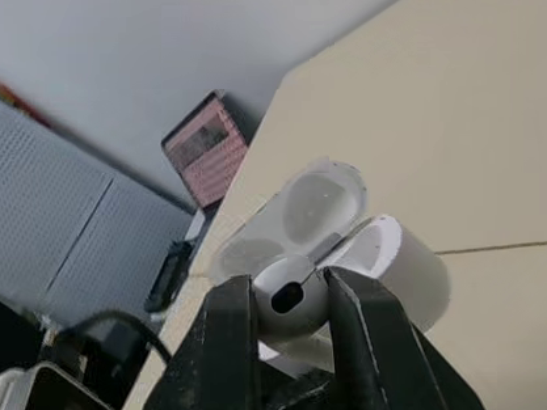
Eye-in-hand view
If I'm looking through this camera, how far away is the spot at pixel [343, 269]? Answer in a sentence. The spot at pixel [343, 269] sits 10.0 centimeters from the camera.
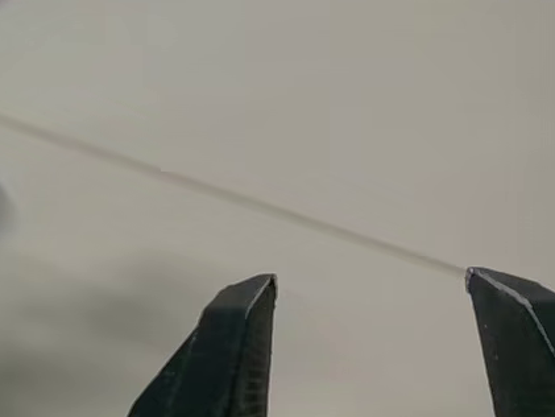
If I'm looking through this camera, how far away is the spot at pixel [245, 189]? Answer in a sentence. The spot at pixel [245, 189] sits 36.4 centimeters from the camera.
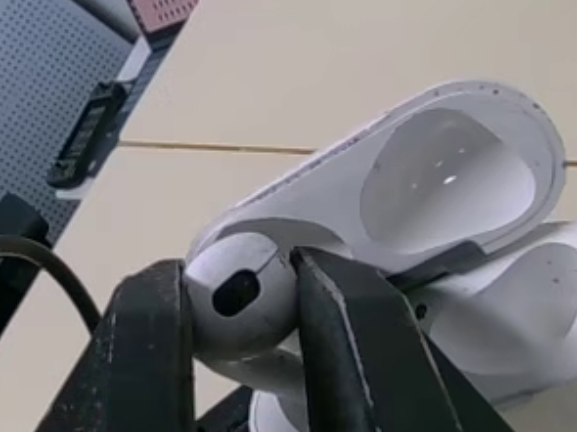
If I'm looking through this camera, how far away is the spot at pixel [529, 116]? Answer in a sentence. The spot at pixel [529, 116] sits 10.0 centimeters from the camera.
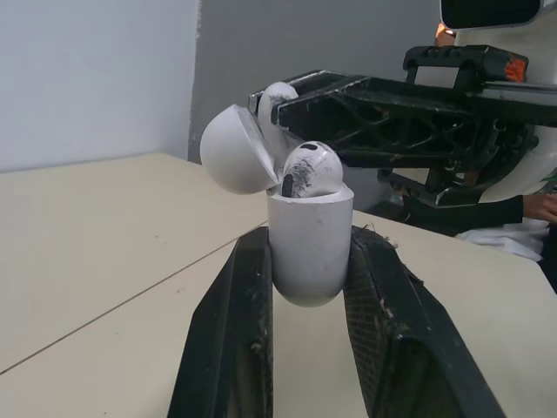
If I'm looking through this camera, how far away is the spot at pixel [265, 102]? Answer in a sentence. The spot at pixel [265, 102] sits 9.0 centimeters from the camera.
